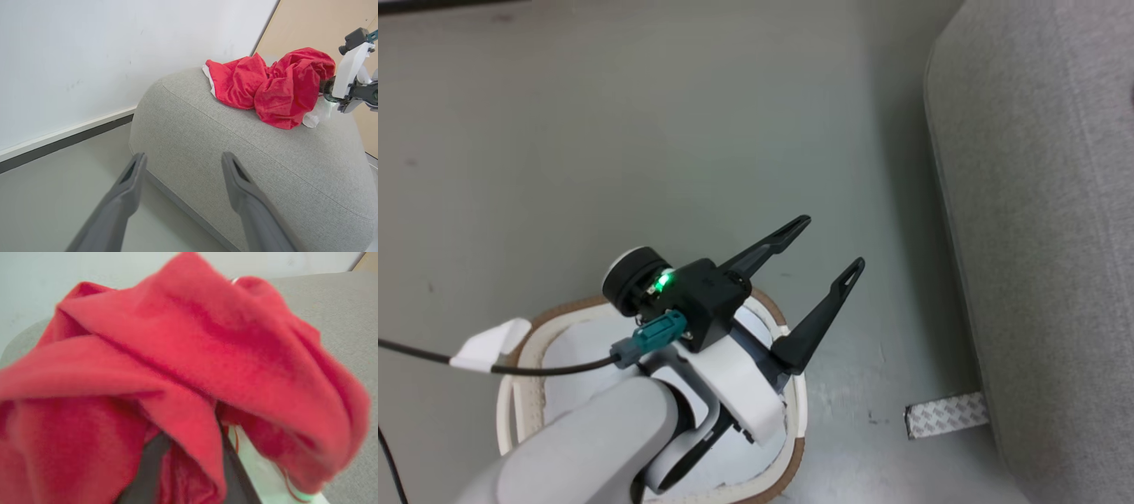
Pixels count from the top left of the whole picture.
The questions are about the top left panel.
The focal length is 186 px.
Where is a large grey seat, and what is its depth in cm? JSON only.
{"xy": [279, 168], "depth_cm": 31.0}
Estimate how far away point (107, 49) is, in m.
0.496
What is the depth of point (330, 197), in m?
0.284
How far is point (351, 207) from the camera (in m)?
0.275
